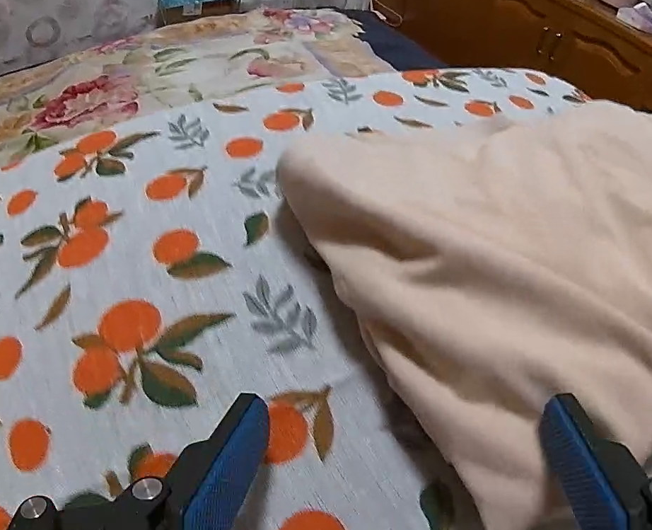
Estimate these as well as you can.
Question: How far into the scene is the surface at 266,369, counting from the camera?
Answer: 144 mm

Question: Which object has the greater depth, the surface at 327,28 or the surface at 467,206?
Answer: The surface at 327,28

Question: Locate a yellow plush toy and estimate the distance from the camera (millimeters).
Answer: Not in this picture

Question: Of the surface at 129,302 and the folded cream garment at 530,269, is the latter farther from the camera?
Answer: No

Question: Any idea how far the orange-print cloth at 84,311 is from the surface at 269,471?
Answer: 95 mm

Question: Depth estimate for the wooden cabinet at 558,21, please.
Answer: 1045 mm

